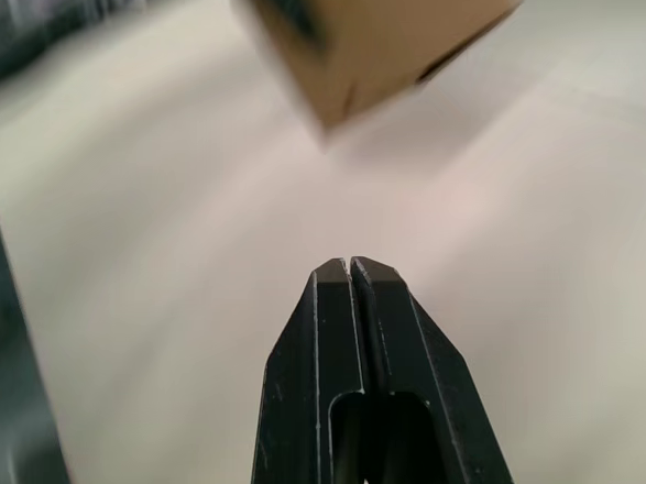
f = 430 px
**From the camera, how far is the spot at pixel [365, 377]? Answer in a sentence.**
The scene depth at the spot at pixel [365, 377] is 0.063 metres.

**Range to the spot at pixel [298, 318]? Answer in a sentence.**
The camera sees the spot at pixel [298, 318] at a depth of 0.070 metres.

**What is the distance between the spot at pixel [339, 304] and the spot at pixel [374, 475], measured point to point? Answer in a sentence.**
The Euclidean distance from the spot at pixel [339, 304] to the spot at pixel [374, 475] measures 0.026 metres.

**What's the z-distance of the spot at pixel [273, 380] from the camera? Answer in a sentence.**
The distance from the camera to the spot at pixel [273, 380] is 0.062 metres.

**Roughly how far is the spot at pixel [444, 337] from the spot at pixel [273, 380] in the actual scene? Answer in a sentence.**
The spot at pixel [444, 337] and the spot at pixel [273, 380] sit about 0.028 metres from each other.

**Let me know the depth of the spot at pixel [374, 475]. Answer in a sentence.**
The spot at pixel [374, 475] has a depth from the camera of 0.063 metres.

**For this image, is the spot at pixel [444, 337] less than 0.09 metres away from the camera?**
Yes.

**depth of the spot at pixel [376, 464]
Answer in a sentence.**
The distance between the lens and the spot at pixel [376, 464] is 0.064 metres.

